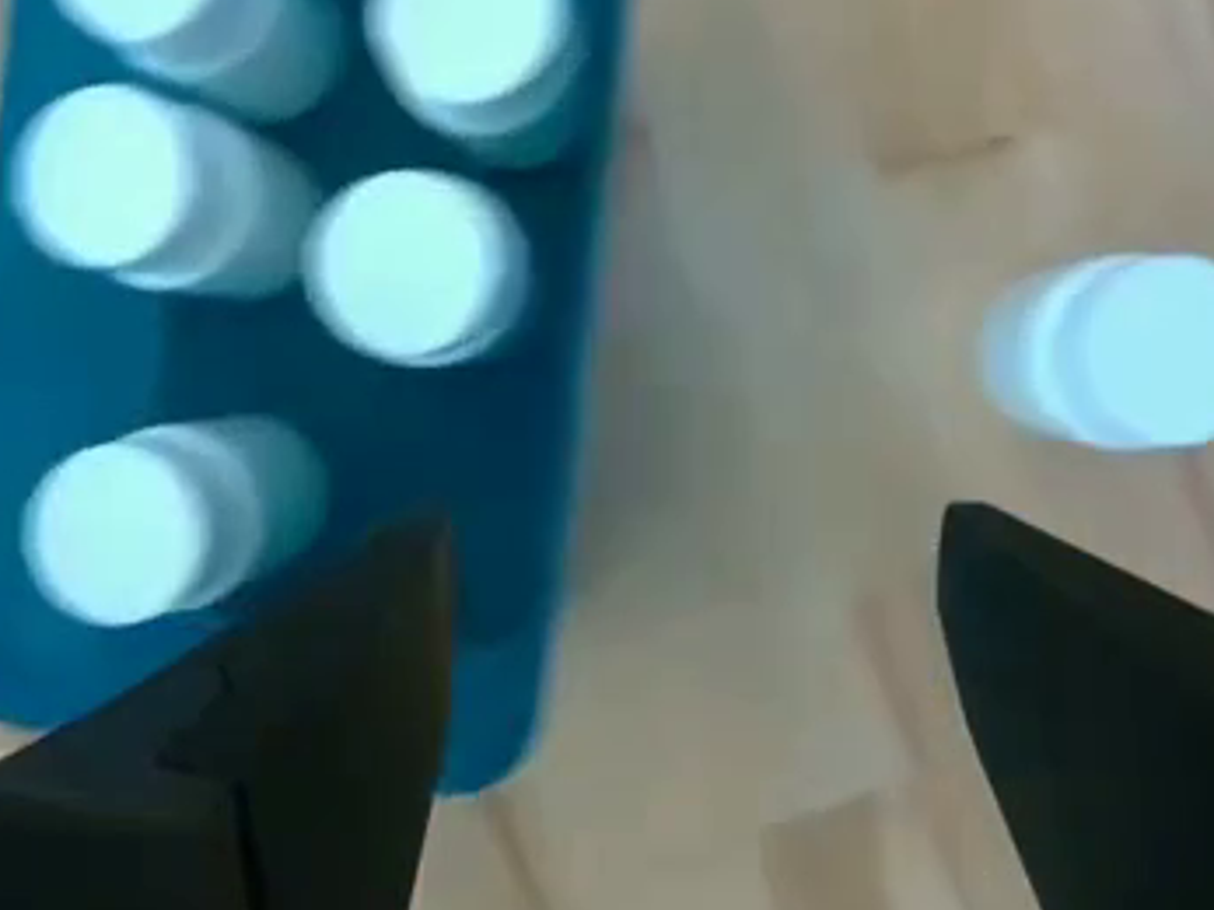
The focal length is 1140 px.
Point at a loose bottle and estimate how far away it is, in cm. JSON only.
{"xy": [1135, 358], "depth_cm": 22.2}
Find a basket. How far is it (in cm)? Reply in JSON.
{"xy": [215, 351], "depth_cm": 30.2}
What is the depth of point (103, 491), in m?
0.218
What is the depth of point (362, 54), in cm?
29.8
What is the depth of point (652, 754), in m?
0.292
